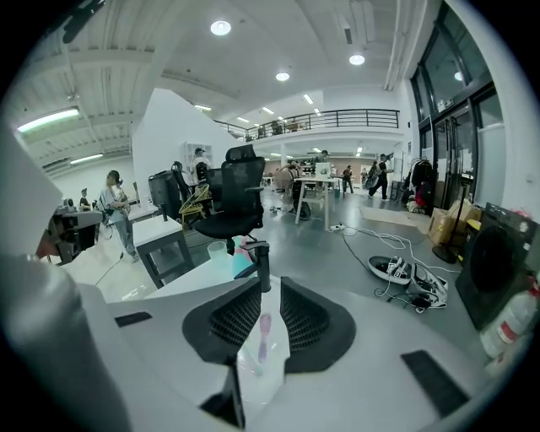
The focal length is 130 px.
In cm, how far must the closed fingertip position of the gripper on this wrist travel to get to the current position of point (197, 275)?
50.2

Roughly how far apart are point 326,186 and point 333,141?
482.1cm

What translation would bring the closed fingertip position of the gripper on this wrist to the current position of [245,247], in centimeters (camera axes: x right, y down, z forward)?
(-5.4, 2.3, 19.1)

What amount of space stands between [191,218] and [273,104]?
26.260 feet

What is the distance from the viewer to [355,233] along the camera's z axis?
5.561 feet

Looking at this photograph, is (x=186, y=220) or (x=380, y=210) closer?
(x=186, y=220)

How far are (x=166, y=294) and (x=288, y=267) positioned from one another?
1.00 meters

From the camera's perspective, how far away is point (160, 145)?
2268 millimetres

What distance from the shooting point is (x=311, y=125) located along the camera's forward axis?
4.86 m

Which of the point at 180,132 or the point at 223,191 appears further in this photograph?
the point at 180,132

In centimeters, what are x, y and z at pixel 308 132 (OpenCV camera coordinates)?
(166.7, -368.1, 495.7)

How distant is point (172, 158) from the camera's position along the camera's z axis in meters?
2.63

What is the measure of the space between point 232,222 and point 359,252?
54.98 inches

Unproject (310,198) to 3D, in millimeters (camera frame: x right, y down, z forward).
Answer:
(625, -269, 1927)

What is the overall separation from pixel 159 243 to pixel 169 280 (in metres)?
0.34

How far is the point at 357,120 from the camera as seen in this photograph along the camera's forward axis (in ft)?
12.81

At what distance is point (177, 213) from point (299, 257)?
2286 mm

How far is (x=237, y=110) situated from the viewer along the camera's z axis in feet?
21.67

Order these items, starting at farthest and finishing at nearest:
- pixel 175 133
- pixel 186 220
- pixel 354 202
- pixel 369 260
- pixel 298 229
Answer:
pixel 354 202, pixel 175 133, pixel 186 220, pixel 298 229, pixel 369 260

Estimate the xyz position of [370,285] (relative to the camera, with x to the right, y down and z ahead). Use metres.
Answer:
(0.835, 0.582, 0.826)

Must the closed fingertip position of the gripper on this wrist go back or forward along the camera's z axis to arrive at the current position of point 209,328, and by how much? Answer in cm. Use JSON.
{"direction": "back", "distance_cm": 6.6}

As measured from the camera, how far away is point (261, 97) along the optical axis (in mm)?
5443

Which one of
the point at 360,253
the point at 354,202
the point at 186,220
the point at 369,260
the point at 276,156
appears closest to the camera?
the point at 369,260

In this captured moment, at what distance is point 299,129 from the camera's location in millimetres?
5589

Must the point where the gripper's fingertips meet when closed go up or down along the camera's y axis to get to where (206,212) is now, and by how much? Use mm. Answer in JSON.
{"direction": "up", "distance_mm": 90}

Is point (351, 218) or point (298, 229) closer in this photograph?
point (298, 229)

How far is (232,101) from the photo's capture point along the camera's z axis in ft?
18.93
